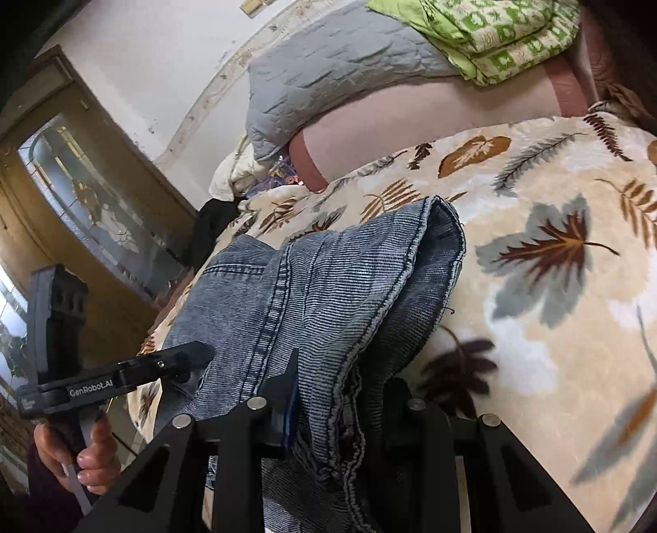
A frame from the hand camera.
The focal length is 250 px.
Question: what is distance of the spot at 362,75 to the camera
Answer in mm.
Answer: Roughly 391 millimeters.

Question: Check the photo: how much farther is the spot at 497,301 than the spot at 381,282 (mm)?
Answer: Roughly 77 millimeters.

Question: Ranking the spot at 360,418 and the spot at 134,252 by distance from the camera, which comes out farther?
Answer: The spot at 134,252.

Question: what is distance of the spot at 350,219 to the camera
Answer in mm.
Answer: Roughly 405 millimeters.

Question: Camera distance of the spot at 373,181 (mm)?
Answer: Roughly 459 millimeters.

